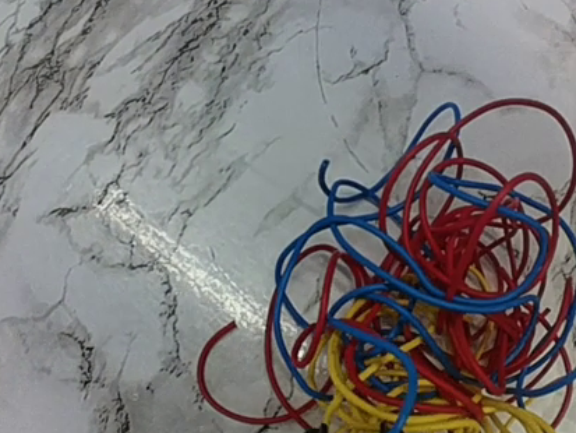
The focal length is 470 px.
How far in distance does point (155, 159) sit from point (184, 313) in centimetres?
5.3

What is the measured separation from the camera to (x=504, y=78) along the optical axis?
0.176 meters

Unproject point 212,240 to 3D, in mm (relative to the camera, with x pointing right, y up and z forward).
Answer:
(-24, -8, 151)

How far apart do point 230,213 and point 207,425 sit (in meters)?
0.068

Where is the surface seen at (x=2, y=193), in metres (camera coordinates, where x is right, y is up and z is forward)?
(-0.105, 0.008, 0.151)

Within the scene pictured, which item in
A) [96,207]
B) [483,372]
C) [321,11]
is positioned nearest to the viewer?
[483,372]

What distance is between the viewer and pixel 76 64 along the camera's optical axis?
0.549ft

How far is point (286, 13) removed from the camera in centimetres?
17.9

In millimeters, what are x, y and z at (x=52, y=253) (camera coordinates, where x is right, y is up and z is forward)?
(-80, -13, 146)

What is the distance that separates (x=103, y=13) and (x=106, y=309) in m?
0.119

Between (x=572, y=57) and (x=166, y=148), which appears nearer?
(x=166, y=148)

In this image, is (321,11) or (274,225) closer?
(274,225)

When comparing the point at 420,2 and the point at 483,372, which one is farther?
the point at 420,2

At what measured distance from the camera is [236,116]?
164mm

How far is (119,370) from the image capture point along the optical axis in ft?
0.449

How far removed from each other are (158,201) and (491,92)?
0.134 meters

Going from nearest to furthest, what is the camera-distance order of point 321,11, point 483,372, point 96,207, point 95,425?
point 483,372, point 95,425, point 96,207, point 321,11

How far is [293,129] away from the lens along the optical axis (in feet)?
0.536

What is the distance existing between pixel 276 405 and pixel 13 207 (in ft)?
0.369

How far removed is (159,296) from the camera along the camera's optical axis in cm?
14.4

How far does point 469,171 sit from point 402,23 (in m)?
0.070

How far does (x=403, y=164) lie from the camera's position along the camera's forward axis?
15.7 centimetres

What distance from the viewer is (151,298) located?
14.4 centimetres
